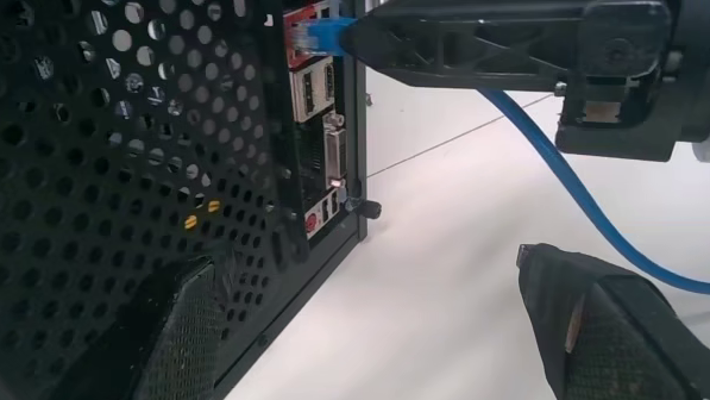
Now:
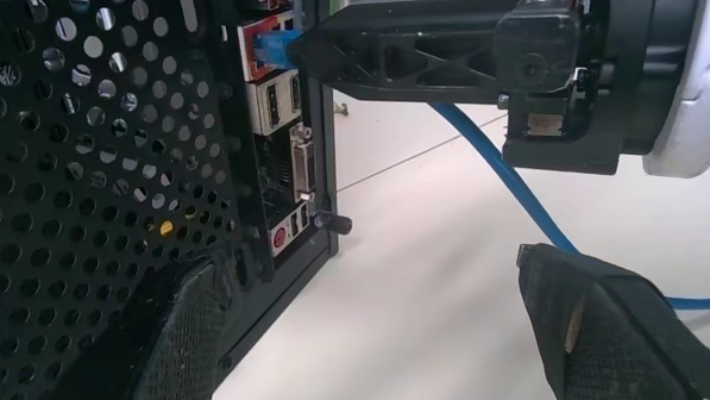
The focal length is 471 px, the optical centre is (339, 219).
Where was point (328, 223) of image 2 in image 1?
[358, 207]
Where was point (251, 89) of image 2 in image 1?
[290, 76]
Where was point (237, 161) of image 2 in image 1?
[276, 144]
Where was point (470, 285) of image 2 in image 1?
[496, 269]
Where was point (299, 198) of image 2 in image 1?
[329, 184]
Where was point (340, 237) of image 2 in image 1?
[369, 222]
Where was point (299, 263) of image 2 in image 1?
[329, 247]
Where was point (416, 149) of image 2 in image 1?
[440, 139]
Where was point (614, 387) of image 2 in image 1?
on the gripper
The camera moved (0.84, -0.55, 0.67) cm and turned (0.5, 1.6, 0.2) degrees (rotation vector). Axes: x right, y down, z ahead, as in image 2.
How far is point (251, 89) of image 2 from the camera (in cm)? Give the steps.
Same point in image 1: (290, 76)
Lens distortion: small
With the camera's turn undone = (290, 76) rotated by (-0.5, -1.6, -0.2) degrees = (276, 80)
Disparity in x = 276 - 251 = 25 px
Pixels from centre = 276 - 339 = -63 px
Depth = (focal length * move right - pixels from centre * move ahead) / disparity = (471 * 0.84 - (-63) * 0.67) / 25 = (395.64 - (-42.21)) / 25 = 437.85 / 25 = 17.5 cm
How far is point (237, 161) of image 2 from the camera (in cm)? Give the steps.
Same point in image 1: (276, 144)
Lens distortion: small
With the camera's turn undone = (276, 144) rotated by (-0.5, -1.6, -0.2) degrees = (262, 148)
Disparity in x = 262 - 237 = 25 px
Pixels from centre = 262 - 339 = -77 px
Depth = (focal length * move right - pixels from centre * move ahead) / disparity = (471 * 0.84 - (-77) * 0.67) / 25 = (395.64 - (-51.59)) / 25 = 447.23 / 25 = 17.9 cm
